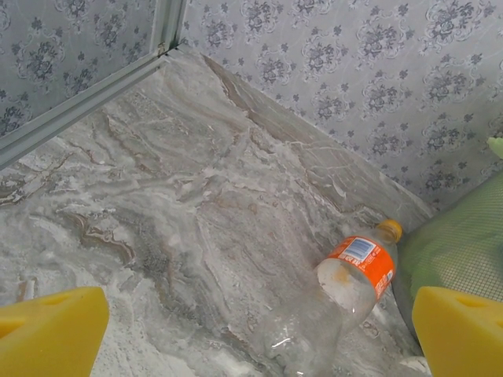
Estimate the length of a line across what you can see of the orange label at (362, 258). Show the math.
Actual size ≈ 6.3 cm
Edge pixels: (343, 242), (389, 281)
Apparent size = √((389 − 343)² + (281 − 242)²) = 60 px
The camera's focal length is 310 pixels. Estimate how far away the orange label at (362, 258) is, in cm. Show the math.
Distance = focal length × actual size ÷ apparent size = 310 × 6.3 ÷ 60 = 32.5 cm
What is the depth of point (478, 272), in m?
0.308
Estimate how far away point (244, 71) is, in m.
0.549
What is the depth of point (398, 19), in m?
0.407
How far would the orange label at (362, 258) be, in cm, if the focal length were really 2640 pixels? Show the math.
Distance = focal length × actual size ÷ apparent size = 2640 × 6.3 ÷ 60 = 277.2 cm
